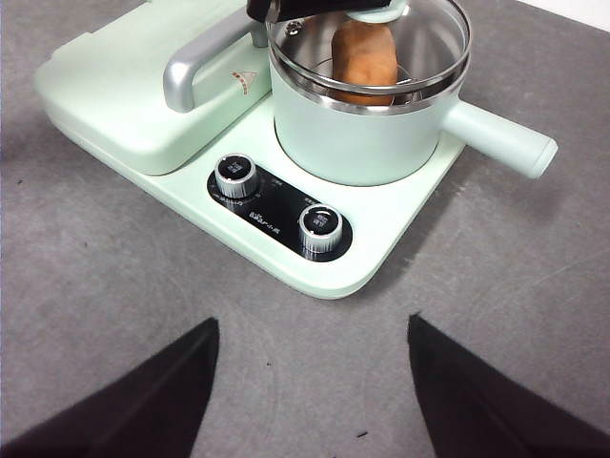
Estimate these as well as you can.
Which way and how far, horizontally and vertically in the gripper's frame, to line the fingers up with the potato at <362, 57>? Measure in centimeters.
right: 3.8 cm, then up: 7.4 cm

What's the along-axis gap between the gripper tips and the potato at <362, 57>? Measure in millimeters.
250 mm

